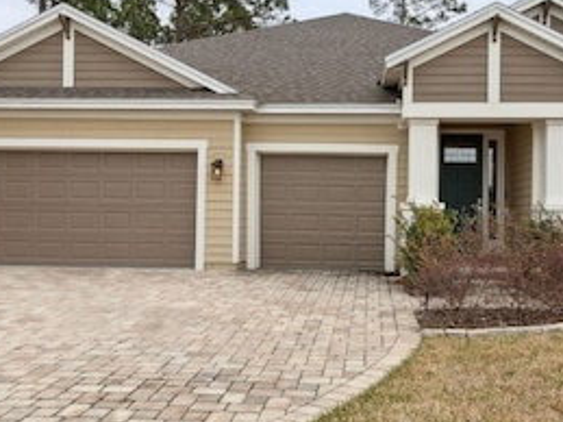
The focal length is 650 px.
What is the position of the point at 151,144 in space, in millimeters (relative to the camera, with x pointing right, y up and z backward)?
(-2319, 1212, -12166)

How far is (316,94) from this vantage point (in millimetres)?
12544

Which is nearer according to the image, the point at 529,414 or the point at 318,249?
the point at 529,414

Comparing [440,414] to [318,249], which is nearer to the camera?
[440,414]

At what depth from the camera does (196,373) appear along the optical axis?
17.6 ft

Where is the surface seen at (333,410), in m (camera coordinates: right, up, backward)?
(0.37, -1.34, -4.36)

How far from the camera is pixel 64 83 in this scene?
12.8 m

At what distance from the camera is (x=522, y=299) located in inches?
287

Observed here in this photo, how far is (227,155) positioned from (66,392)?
292 inches

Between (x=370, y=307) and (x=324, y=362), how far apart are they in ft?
8.67

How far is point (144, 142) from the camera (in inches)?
479

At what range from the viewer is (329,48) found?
618 inches

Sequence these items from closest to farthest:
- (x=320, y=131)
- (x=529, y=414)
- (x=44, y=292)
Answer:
(x=529, y=414) → (x=44, y=292) → (x=320, y=131)

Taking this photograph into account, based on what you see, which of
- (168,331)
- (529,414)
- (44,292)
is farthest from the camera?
(44,292)

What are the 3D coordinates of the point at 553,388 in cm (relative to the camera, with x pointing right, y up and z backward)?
(204, -132, -465)

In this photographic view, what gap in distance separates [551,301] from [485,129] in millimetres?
6407

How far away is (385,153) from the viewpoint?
12.0m

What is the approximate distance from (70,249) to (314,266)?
177 inches

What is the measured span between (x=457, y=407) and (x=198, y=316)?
3.99 m

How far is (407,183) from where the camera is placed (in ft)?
38.2

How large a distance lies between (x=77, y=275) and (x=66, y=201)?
5.76ft

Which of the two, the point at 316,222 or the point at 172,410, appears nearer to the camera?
the point at 172,410

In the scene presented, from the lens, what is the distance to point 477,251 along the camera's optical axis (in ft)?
23.4
